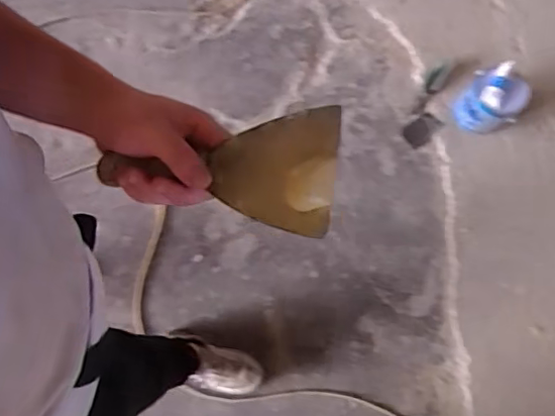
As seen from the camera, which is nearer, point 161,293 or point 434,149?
point 161,293

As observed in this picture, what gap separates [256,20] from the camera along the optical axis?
5.985 ft

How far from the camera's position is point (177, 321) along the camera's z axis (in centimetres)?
158.6

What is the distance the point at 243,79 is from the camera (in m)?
1.830

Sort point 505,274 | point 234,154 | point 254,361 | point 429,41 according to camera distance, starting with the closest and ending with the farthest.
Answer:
point 234,154, point 254,361, point 505,274, point 429,41

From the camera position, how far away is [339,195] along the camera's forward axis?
5.719ft

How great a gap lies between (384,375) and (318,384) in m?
0.194

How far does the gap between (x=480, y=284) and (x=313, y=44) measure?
888mm

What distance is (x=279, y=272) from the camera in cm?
165.4

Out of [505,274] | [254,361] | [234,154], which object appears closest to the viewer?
[234,154]

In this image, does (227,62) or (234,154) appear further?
(227,62)

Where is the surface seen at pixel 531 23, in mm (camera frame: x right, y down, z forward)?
(861, -625, 1969)

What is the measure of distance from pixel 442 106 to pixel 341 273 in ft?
2.013

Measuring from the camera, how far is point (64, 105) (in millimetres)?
475

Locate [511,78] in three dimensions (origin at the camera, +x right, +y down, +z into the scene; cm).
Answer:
(68.1, -37.8, 169.2)

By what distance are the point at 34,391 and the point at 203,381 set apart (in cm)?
108.0

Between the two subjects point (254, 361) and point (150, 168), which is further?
point (254, 361)

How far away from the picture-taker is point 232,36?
1.788 metres

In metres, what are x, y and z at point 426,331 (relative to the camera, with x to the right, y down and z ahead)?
(0.432, 0.359, 1.684)

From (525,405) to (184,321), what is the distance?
998mm

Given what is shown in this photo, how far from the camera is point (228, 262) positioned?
164.2 cm

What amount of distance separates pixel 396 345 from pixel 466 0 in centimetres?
121.0

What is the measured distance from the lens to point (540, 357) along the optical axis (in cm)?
169.0
